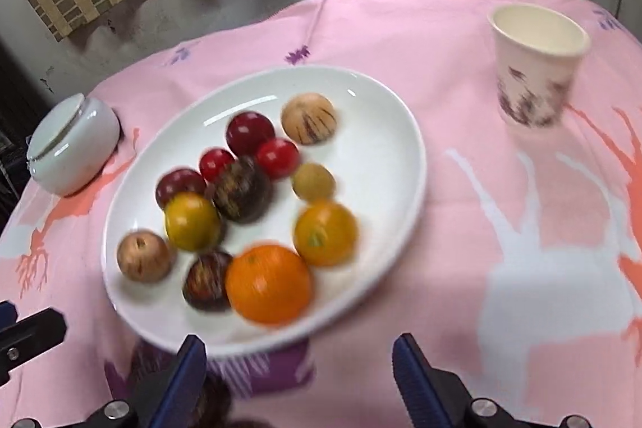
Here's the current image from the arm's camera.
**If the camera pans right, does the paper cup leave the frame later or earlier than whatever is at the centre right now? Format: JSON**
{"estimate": "later"}

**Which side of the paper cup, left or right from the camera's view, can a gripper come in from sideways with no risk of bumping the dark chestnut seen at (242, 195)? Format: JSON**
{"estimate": "right"}

